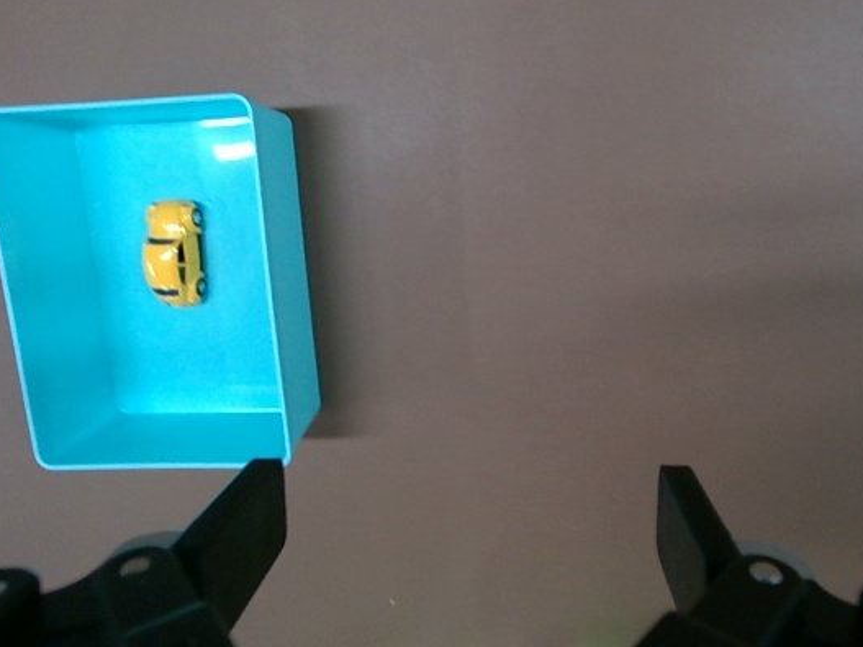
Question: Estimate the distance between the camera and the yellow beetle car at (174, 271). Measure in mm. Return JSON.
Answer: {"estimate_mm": 603}

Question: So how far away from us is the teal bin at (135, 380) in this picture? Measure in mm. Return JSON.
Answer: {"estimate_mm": 665}

